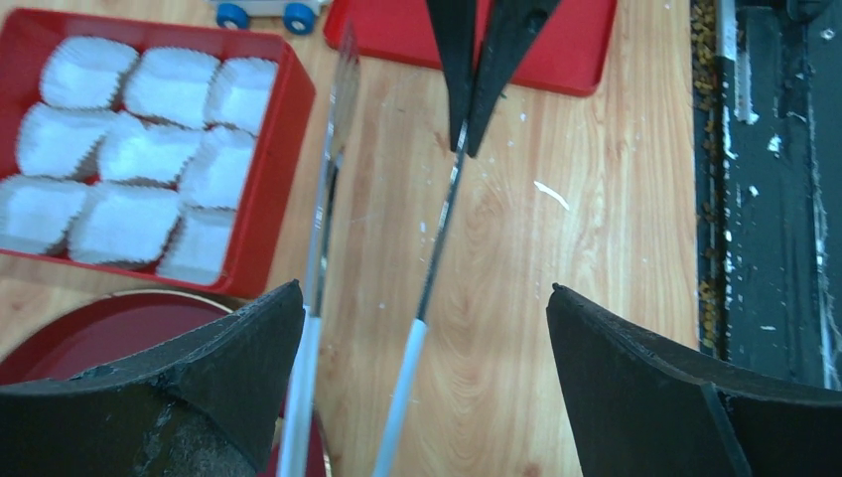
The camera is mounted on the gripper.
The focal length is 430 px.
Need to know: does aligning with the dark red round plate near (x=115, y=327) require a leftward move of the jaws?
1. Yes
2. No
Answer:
1
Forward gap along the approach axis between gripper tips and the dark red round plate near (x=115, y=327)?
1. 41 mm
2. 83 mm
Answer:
2
